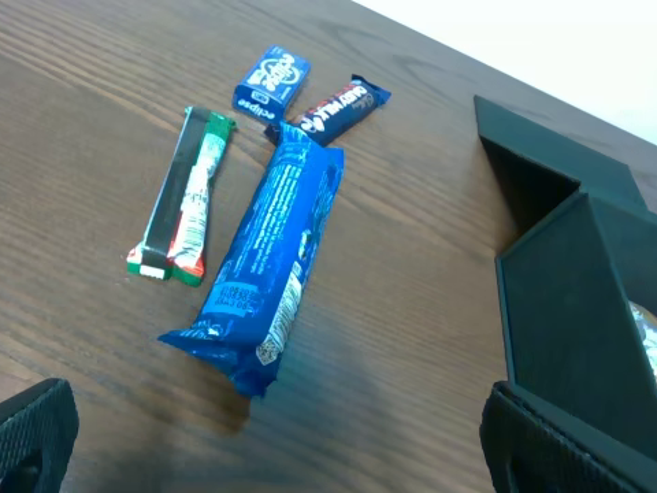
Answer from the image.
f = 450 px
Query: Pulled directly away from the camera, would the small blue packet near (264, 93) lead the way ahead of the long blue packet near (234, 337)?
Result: yes
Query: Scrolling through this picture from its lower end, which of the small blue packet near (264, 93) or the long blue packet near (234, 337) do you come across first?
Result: the long blue packet
